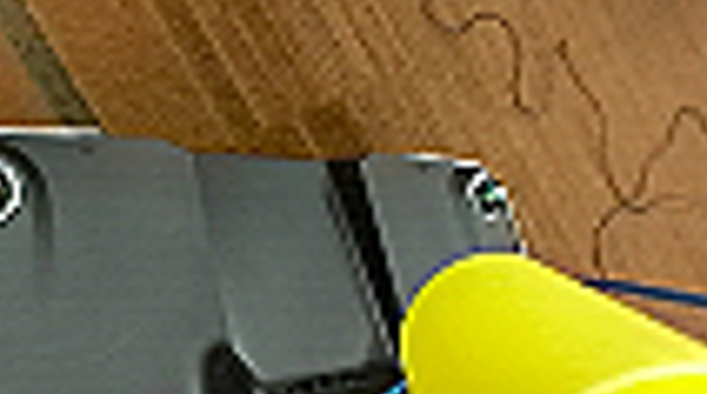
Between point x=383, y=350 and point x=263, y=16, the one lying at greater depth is point x=263, y=16.
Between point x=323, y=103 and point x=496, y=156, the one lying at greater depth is point x=496, y=156.
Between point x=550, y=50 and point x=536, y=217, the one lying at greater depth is point x=550, y=50.
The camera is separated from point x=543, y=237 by 1.28 m.
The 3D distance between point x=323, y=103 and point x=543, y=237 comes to 0.57 m.
